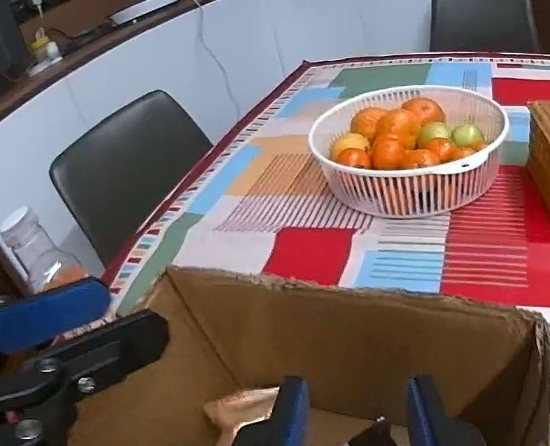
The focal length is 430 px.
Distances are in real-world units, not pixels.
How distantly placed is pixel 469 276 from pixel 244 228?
0.29 meters

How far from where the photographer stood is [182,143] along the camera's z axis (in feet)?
3.24

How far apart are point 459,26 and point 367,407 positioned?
4.869ft

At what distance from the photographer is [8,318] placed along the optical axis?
137mm

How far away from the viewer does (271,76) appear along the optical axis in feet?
6.35

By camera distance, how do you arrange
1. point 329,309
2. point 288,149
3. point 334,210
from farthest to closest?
point 288,149, point 334,210, point 329,309

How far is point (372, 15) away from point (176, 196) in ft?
4.79

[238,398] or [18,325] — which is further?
[238,398]

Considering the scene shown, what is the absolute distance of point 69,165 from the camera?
81.9 centimetres

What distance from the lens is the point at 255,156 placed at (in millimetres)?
734

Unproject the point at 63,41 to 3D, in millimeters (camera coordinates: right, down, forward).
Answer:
(-821, -689, 1389)

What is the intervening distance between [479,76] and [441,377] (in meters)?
0.78

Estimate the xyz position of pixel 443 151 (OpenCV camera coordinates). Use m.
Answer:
(0.191, -0.087, 0.469)

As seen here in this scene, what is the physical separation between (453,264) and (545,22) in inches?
83.76

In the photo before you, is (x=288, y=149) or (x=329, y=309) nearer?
(x=329, y=309)

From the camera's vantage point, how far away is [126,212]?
877 millimetres

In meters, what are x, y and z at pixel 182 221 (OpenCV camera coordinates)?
(-0.133, -0.003, 0.615)

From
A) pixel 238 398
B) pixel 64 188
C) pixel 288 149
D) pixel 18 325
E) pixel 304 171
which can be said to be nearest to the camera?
pixel 18 325

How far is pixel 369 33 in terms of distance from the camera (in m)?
1.78

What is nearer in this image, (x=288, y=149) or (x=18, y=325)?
(x=18, y=325)

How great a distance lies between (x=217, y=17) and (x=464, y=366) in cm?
166.1

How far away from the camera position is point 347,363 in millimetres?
253

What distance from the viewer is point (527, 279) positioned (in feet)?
1.17
